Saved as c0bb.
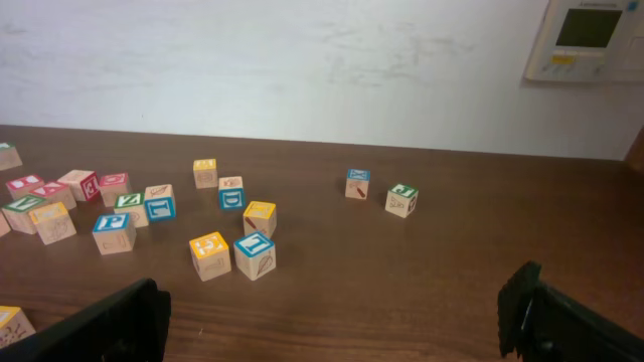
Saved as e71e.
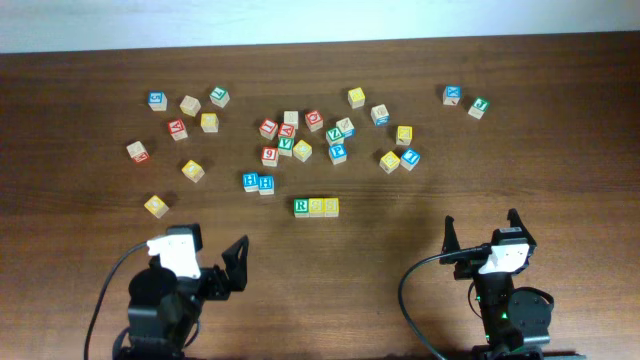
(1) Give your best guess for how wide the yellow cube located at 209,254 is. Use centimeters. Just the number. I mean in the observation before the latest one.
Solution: 3.4
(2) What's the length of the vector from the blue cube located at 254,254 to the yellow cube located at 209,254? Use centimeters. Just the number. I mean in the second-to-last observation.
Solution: 4.2
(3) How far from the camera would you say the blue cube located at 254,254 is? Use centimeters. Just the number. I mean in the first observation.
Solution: 31.2
